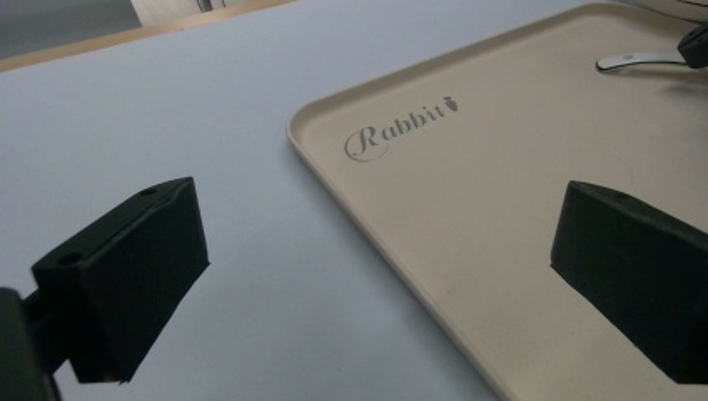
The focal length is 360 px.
Is the point at [237, 244] more remote from the camera than the point at [618, 57]? Yes or no?
No.

Is the point at [47, 248] more remote from the camera than the point at [20, 187]? Yes or no?
No.

Is the point at [520, 49] more remote from the camera than the point at [107, 25]? Yes or no?
No.

What's the spatial distance between the point at [107, 25] and the point at [618, 57]? In centimetres, please.
146.0 cm.

I want to know how far the point at [439, 65] is from the camera. In centimetres, please.
30.4 cm.

Measure the straight-line distance from the point at [20, 187] to the point at [47, 248]. In centimetres, please.
6.5 cm.

Tell me how far it is between the point at [520, 49] and the point at [237, 244]. In centimetres, please.
29.9 cm.

